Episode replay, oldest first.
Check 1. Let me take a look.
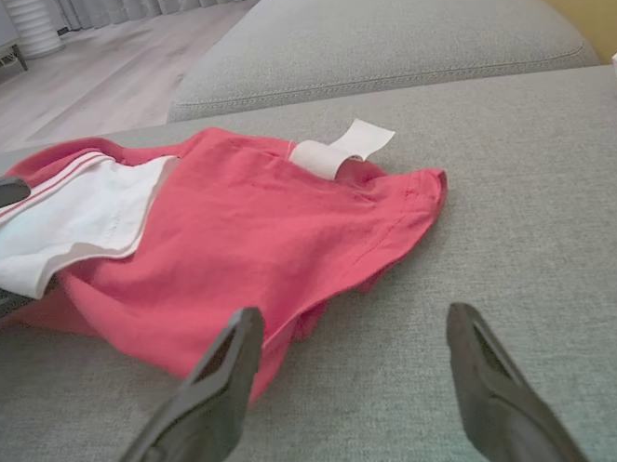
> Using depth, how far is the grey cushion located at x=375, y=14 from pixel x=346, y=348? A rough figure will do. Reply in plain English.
Around 0.60 m, point to point.
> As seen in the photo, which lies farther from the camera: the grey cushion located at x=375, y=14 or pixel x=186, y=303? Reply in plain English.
The grey cushion located at x=375, y=14 is more distant.
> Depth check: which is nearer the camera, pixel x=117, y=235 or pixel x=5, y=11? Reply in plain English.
Pixel x=117, y=235, by the look of it.
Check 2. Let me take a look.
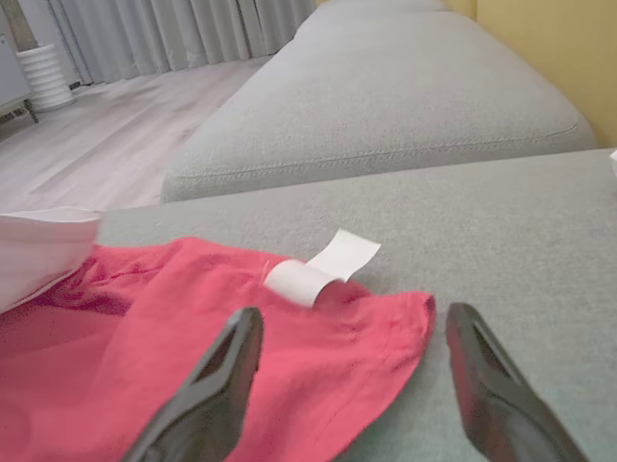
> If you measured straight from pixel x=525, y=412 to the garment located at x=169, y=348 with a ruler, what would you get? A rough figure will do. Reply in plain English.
0.13 m
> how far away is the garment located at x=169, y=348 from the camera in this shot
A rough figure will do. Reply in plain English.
0.17 m.
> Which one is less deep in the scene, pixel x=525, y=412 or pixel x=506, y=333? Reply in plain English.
It looks like pixel x=525, y=412 is nearer.
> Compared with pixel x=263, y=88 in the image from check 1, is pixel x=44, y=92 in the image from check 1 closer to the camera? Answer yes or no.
No.
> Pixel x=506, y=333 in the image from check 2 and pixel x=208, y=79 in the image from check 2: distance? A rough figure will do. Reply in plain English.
Best guess: 3.11 m.
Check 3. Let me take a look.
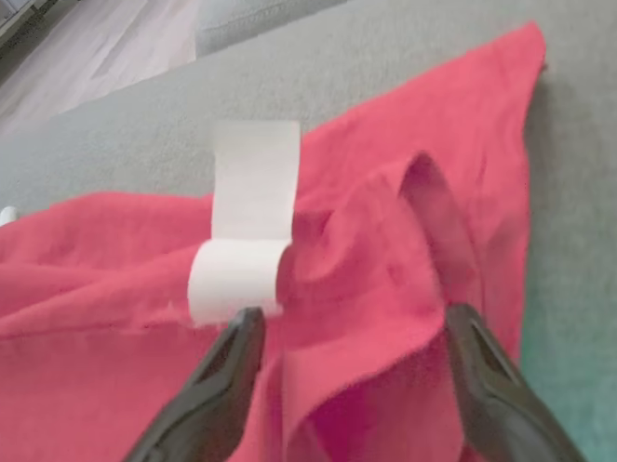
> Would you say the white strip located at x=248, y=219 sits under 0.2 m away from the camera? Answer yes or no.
Yes.
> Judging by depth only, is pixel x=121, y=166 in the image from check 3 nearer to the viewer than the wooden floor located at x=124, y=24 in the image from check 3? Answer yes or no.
Yes.
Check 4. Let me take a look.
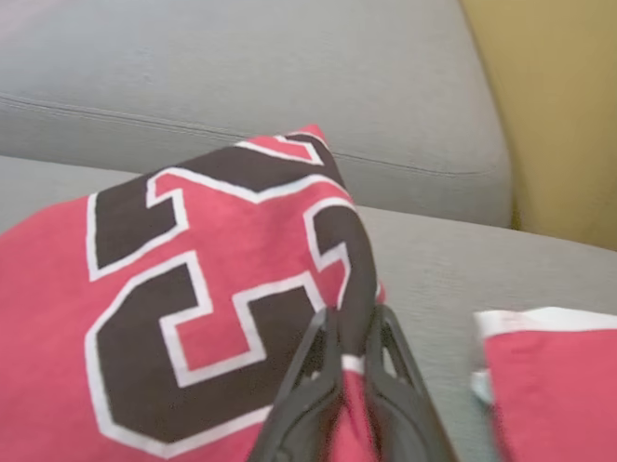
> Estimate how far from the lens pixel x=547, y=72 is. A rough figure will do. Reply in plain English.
Maybe 0.50 m.
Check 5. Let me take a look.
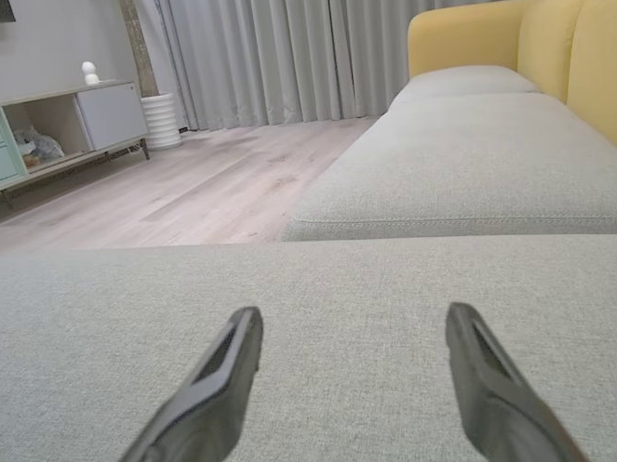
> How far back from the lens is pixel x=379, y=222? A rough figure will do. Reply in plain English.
Somewhere near 0.62 m.
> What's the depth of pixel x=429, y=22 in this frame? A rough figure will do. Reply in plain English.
Around 2.57 m.
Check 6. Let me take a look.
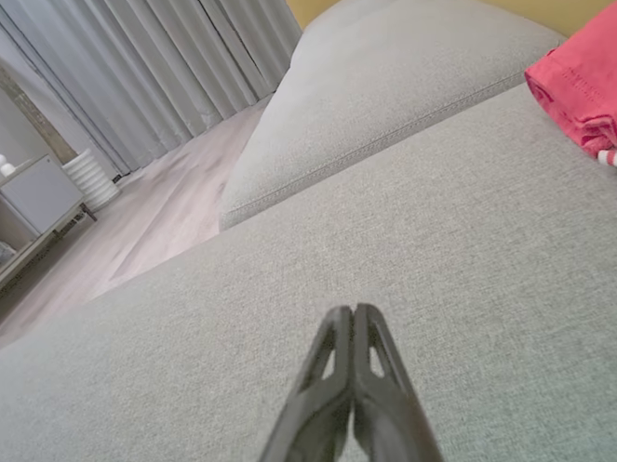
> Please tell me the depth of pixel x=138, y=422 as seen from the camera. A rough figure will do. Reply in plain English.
Maybe 0.26 m.
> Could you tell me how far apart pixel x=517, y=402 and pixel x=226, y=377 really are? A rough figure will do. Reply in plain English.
Somewhere around 0.15 m.
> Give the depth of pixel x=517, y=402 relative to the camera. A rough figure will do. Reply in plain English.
Around 0.15 m.
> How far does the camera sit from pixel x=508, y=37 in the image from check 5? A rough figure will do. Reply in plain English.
Pixel x=508, y=37 in the image from check 5 sits about 2.38 m away.
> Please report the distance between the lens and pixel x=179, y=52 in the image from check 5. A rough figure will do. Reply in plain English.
It's 3.86 m away.
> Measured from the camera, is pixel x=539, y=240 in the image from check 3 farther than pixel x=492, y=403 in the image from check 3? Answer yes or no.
Yes.
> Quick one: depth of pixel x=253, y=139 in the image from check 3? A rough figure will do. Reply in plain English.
Pixel x=253, y=139 in the image from check 3 sits about 0.13 m away.
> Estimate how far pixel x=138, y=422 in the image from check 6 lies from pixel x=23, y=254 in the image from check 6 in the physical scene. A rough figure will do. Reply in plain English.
Looks like 2.62 m.
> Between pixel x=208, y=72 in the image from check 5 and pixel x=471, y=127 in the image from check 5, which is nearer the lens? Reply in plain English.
Pixel x=471, y=127 in the image from check 5.
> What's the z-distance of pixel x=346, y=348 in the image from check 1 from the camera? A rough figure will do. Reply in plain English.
0.16 m or so.
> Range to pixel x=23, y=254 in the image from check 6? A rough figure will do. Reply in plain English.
The camera is 2.48 m from pixel x=23, y=254 in the image from check 6.
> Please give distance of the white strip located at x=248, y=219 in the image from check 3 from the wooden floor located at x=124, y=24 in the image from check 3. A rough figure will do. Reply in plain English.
Roughly 2.19 m in a straight line.
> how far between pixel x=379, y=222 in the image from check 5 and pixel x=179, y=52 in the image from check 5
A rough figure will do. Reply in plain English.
Somewhere around 3.69 m.
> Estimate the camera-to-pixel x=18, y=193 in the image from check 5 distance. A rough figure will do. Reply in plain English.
It's about 2.69 m away.
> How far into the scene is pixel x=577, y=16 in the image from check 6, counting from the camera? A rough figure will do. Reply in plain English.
It's about 0.61 m away.
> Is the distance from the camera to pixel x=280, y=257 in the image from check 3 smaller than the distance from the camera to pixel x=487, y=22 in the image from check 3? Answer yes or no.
Yes.
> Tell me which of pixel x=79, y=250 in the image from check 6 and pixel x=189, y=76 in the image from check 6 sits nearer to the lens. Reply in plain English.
Should be pixel x=79, y=250 in the image from check 6.
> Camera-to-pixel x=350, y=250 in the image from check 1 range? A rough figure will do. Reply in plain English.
The depth is 0.18 m.
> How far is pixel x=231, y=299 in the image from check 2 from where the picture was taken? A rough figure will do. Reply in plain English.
I'd say 0.20 m.
